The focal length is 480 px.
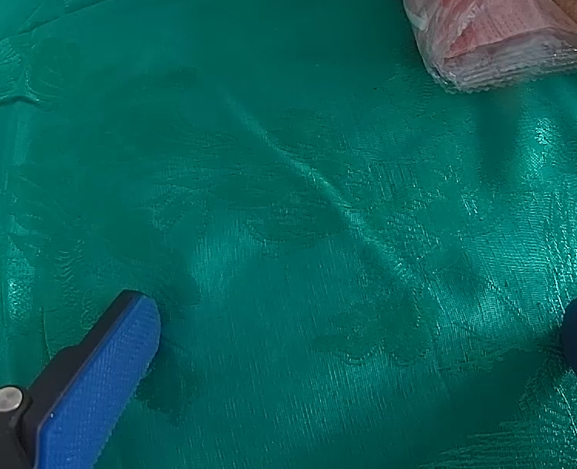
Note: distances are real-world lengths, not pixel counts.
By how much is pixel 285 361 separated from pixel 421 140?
78 mm

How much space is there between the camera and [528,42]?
5.32 inches

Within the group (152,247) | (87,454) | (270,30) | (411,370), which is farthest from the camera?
(270,30)

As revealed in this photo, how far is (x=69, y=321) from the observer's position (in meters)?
0.13

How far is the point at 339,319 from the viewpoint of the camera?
0.390 feet

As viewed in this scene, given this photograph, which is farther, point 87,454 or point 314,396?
point 314,396

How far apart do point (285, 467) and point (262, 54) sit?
0.449 feet

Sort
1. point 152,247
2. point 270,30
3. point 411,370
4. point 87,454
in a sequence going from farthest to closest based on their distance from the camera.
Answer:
point 270,30
point 152,247
point 411,370
point 87,454

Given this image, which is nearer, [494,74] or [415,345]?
[415,345]

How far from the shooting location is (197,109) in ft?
0.51

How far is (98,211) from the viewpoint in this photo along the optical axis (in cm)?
14.2

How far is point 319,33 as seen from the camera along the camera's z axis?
0.17 meters

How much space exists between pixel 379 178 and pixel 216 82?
2.75 inches

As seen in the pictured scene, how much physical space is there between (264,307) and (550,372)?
7.6 centimetres

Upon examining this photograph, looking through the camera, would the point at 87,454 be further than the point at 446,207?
No

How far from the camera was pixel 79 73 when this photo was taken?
174 mm

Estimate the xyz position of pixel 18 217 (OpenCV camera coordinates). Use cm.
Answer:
(-9.3, -0.2, 14.4)

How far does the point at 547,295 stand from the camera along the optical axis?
113 mm

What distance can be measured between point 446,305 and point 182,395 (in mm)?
71

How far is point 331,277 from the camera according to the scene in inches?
4.89

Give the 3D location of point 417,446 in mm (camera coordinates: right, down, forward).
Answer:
(28, 51, 102)

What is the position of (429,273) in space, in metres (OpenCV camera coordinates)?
(0.037, 0.011, 0.121)

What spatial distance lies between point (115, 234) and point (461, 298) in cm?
10.0
